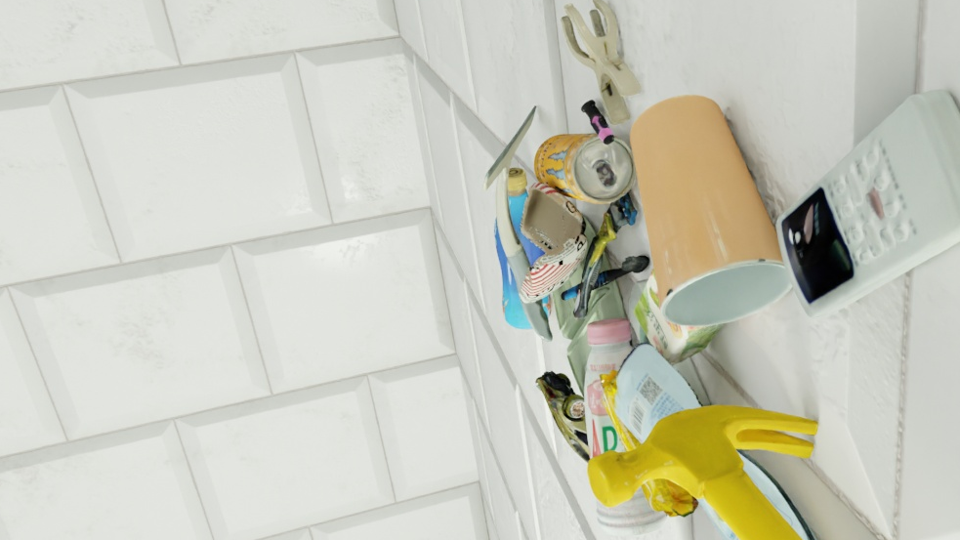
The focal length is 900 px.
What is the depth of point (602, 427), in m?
0.806
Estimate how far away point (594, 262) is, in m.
0.786
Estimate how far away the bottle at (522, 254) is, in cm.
114.9
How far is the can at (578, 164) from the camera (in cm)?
78.8
